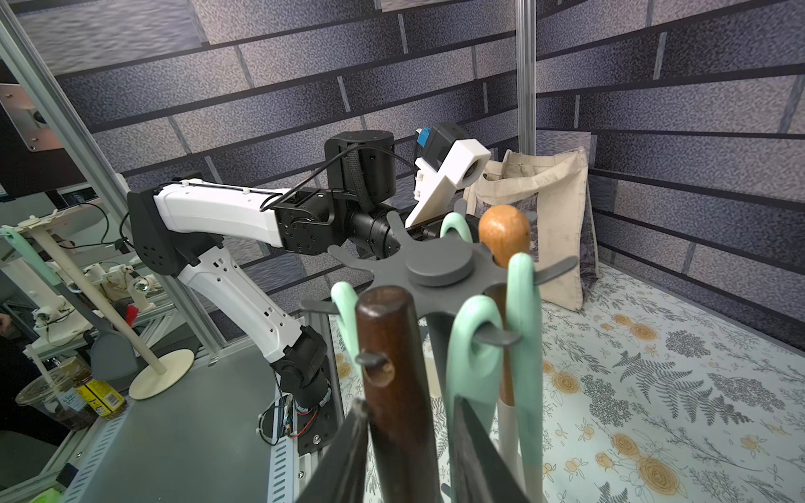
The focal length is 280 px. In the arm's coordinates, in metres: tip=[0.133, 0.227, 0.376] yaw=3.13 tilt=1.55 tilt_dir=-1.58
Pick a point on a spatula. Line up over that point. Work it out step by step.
Spatula: at (388, 348)
Going straight down, the gripper lands at: (408, 414)
Gap right in the picture ≈ 0.000 m
Gap up in the picture ≈ -0.002 m
Picture right, in the arm's axes = (cos(yaw), sin(yaw)) = (cos(3.13), sin(3.13)) = (-1.000, 0.012)
Picture up, in the arm's axes = (-sin(yaw), cos(yaw)) = (-0.012, -1.000)
Move = gap right * picture right + gap up * picture up = 0.000 * (-1.000, 0.012) + (-0.002) * (-0.012, -1.000) = (0.000, 0.002) m
Target = tip + move = (0.133, 0.227) + (0.000, 0.002) = (0.133, 0.229) m
Distance to move = sqrt(0.000^2 + 0.002^2) = 0.002 m
Lined up before the move (within 0.02 m)? 0.002 < 0.02, so yes
